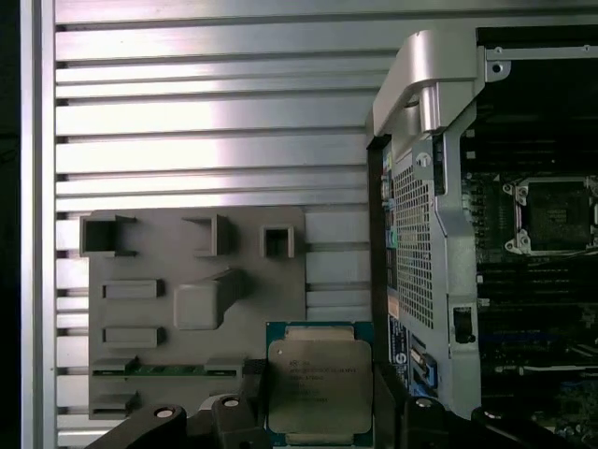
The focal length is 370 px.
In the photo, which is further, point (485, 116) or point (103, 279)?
point (103, 279)

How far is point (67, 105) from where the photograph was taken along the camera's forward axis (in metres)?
0.39

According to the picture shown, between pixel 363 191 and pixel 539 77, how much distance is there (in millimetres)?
176

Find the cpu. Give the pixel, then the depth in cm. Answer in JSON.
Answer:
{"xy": [320, 370], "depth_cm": 15.1}

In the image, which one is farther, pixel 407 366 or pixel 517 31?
pixel 407 366

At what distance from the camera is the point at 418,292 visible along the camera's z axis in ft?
0.86

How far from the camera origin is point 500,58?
21.0 cm

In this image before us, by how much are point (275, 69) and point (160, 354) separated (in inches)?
12.29

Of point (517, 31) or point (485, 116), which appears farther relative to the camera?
point (485, 116)

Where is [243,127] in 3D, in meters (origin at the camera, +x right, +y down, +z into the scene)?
(-0.055, -0.104, 0.382)

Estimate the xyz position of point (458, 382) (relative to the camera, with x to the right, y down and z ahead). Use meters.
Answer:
(0.089, 0.085, 0.203)

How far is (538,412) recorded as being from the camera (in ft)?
1.14

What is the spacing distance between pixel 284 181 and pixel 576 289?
30.0 cm

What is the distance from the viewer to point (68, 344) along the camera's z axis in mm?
378

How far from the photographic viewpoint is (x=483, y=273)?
1.150 feet

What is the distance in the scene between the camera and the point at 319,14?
385 millimetres

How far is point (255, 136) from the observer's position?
38.2 centimetres

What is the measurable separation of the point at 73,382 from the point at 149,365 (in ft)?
0.28

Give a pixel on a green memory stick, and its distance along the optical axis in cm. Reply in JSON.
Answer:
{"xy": [168, 369], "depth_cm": 35.8}
